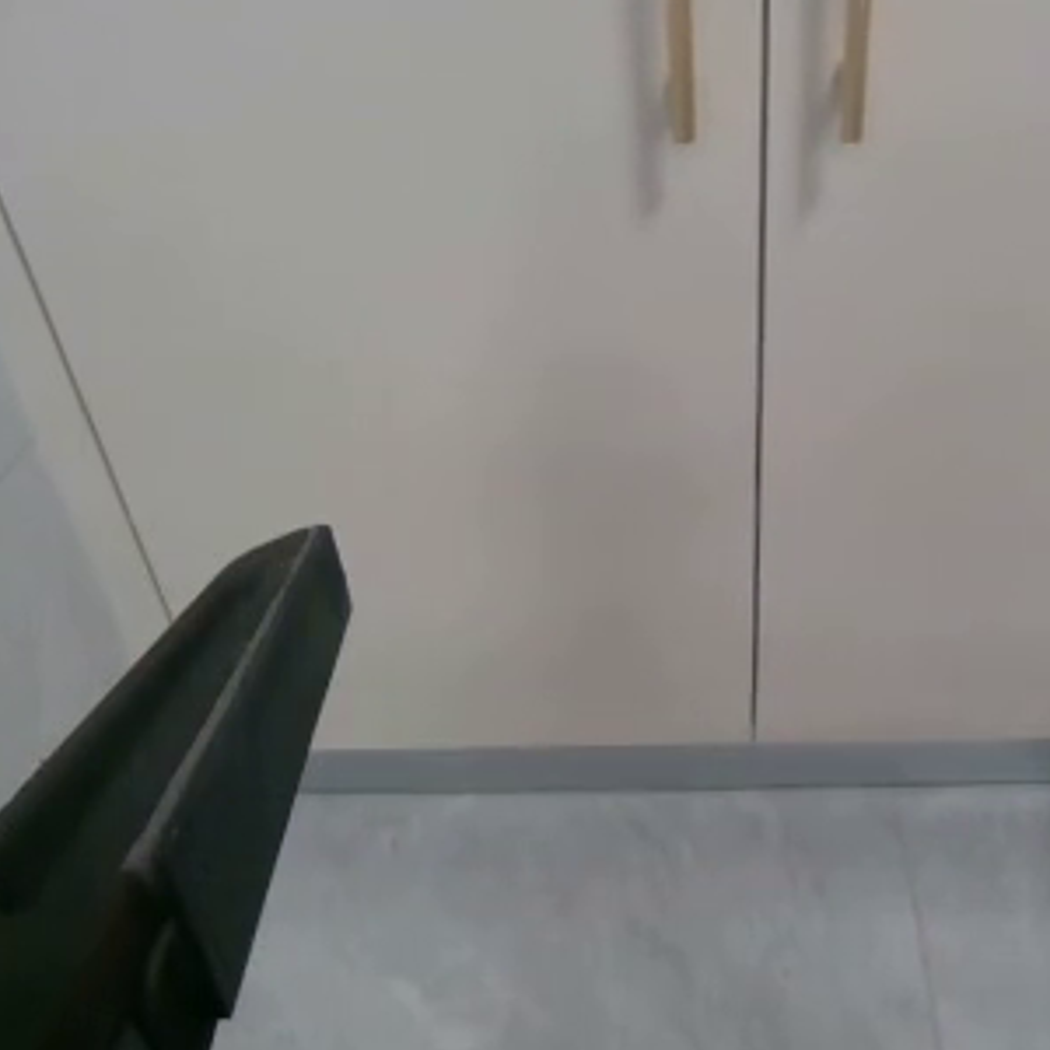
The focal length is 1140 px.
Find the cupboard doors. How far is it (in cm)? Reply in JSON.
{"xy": [726, 316], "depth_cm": 64.5}
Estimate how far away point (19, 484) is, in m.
0.66
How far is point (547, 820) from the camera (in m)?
0.97
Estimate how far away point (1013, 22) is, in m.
0.54
